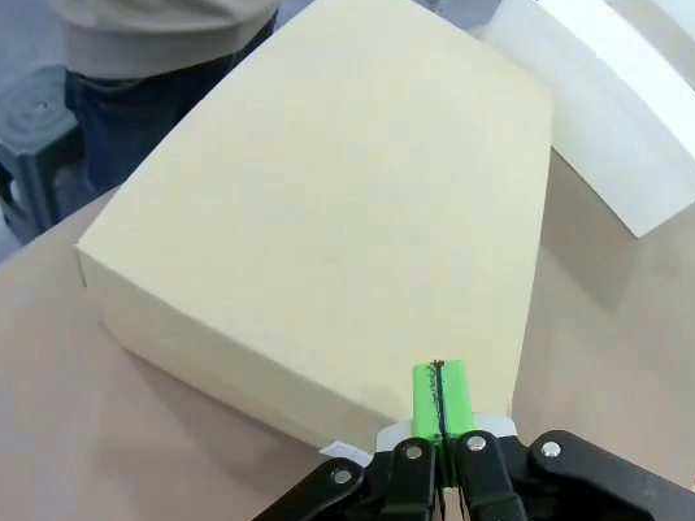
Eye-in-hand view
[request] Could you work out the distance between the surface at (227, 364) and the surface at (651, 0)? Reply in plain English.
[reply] The distance from the surface at (227, 364) to the surface at (651, 0) is 2927 millimeters.
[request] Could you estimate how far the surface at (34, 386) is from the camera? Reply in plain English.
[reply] The surface at (34, 386) appears at a camera distance of 252 millimeters.
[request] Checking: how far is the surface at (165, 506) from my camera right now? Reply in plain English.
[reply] The surface at (165, 506) lies at roughly 247 millimeters from the camera.
